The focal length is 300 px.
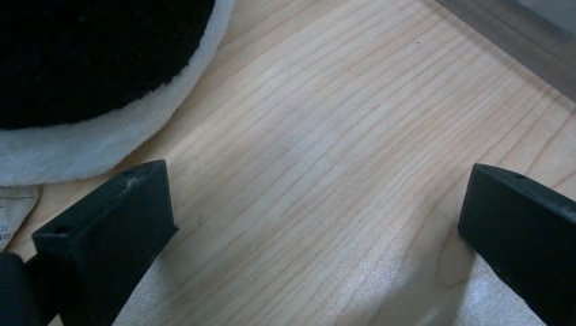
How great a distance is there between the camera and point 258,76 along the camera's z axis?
0.398ft

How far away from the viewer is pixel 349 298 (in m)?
0.087

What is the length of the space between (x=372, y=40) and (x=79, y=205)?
0.124 m

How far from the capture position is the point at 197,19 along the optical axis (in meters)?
0.066

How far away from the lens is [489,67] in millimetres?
124

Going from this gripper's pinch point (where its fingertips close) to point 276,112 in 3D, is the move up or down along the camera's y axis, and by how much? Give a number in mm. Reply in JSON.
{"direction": "up", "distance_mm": 27}

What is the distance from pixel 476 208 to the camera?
79mm

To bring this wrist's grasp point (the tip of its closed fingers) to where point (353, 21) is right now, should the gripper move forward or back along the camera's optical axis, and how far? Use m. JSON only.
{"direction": "forward", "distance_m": 0.022}

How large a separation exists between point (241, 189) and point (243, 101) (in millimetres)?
37

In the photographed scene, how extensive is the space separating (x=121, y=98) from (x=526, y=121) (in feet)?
0.449

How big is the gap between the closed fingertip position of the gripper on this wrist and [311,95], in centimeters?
3.5

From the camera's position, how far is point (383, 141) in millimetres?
109

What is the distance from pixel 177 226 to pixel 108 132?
0.039 meters

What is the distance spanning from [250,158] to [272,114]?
0.065ft

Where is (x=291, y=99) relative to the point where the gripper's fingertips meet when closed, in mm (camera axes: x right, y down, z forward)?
(-8, -33, 3)

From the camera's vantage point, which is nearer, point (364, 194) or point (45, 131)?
point (45, 131)

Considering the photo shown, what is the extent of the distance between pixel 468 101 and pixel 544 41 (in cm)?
5.2

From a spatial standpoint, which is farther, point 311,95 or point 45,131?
point 311,95

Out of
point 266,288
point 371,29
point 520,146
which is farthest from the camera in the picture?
point 371,29

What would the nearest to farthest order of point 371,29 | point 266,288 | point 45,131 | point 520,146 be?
1. point 45,131
2. point 266,288
3. point 520,146
4. point 371,29

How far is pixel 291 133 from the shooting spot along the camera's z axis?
0.110 m

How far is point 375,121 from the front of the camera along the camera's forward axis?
11.3 cm

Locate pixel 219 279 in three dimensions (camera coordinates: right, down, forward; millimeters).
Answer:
(-21, 35, 89)

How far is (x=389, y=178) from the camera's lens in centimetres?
10.3

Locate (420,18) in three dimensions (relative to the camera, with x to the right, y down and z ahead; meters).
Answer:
(0.062, -0.068, 0.136)

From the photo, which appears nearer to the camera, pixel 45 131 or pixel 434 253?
pixel 45 131

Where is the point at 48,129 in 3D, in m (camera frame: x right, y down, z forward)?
(-0.048, -0.007, 0.059)
